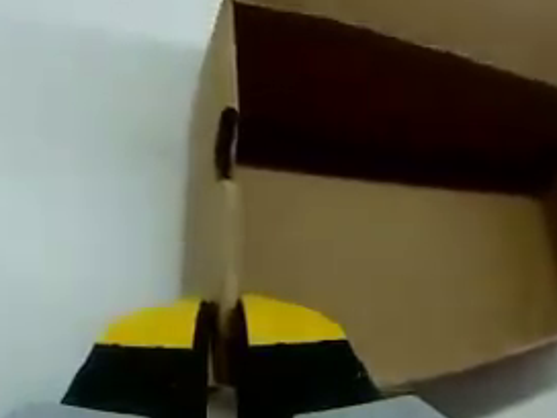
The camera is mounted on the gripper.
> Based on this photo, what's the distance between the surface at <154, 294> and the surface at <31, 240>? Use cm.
That's roughly 6.4 centimetres.
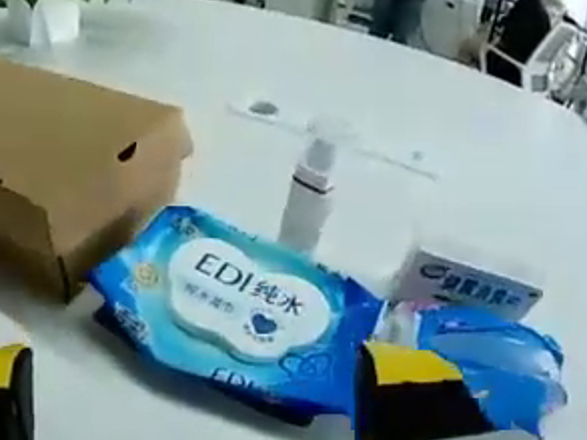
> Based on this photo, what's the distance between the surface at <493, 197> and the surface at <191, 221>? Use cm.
That's roughly 38.2 centimetres.
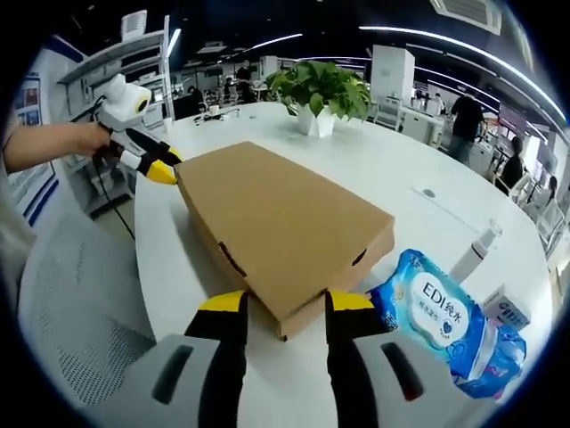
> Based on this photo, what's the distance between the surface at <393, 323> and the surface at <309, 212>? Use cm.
That's roughly 14.0 centimetres.
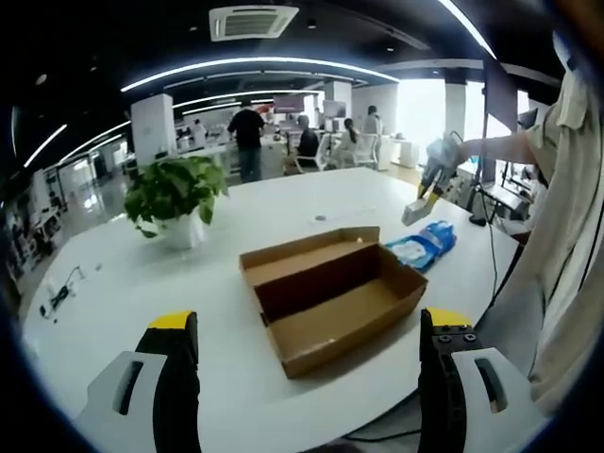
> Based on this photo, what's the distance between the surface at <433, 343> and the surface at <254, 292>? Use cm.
That's roughly 30.2 centimetres.
